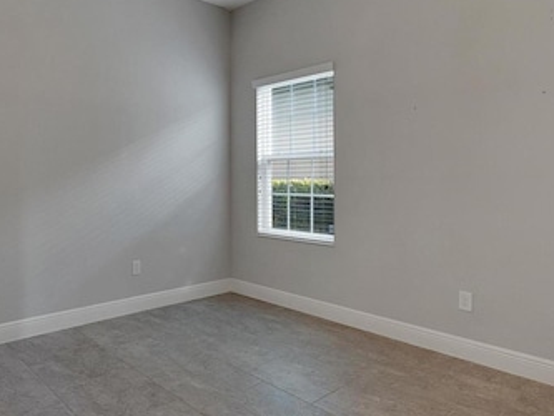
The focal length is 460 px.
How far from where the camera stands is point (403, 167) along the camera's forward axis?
3.44m

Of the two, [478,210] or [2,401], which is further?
[478,210]

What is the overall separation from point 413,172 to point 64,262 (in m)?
2.66

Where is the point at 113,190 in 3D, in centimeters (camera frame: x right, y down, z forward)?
(-137, -15, 365)

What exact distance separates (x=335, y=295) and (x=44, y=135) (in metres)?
2.60

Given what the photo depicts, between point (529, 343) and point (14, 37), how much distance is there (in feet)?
12.7

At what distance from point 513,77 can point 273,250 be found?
2.32 metres

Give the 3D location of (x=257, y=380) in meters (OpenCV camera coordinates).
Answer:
(-0.14, 0.98, 2.74)

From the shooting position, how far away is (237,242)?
183 inches

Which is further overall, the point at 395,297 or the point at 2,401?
the point at 395,297

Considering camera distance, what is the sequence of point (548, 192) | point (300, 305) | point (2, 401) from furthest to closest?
point (300, 305) > point (548, 192) > point (2, 401)

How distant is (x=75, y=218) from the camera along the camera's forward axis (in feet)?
11.2

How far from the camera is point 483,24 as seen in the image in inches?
118

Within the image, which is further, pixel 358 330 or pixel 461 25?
pixel 358 330

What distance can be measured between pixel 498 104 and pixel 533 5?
1.88 ft

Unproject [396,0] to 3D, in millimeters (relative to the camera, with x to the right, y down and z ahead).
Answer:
(836, -1499, 3350)

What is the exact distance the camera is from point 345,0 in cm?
363

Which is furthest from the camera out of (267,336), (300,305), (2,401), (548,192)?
(300,305)

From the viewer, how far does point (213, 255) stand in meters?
4.55

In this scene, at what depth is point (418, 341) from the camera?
3.40 meters

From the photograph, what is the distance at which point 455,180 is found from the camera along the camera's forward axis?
3.21 m

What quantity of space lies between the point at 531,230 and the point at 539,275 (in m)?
0.26

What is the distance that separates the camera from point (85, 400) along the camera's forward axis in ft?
7.78
